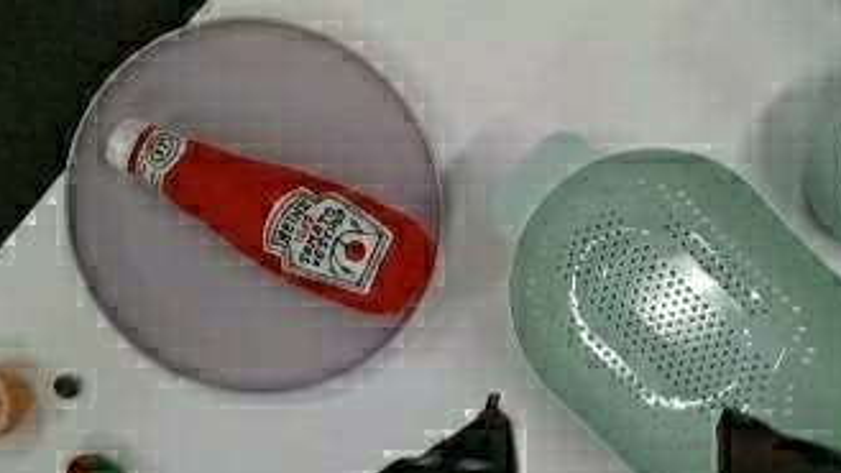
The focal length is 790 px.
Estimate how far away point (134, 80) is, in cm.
53.8
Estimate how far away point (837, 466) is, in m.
0.135
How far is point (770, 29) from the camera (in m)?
0.565
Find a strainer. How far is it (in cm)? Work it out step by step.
Pixel: (694, 320)
Opposite edges: (597, 432), (794, 235)
Span in pixels = sqrt((794 - 597)**2 + (432 - 235)**2) = 279 px
Actual span ~ 17.2 cm
Depth = focal length * actual span / span in pixels = 790 * 17.2 / 279 = 48.7 cm
